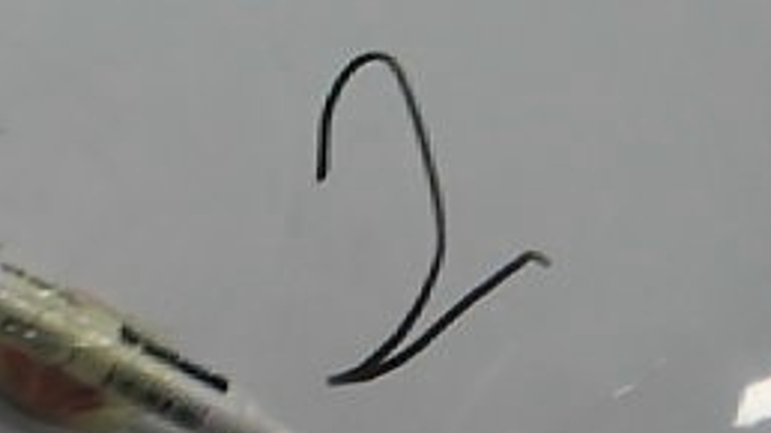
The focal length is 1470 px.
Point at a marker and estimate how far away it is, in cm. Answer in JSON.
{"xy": [58, 326], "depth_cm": 32.2}
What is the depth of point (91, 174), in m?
0.35
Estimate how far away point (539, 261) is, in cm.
38.6
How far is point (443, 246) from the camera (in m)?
0.38
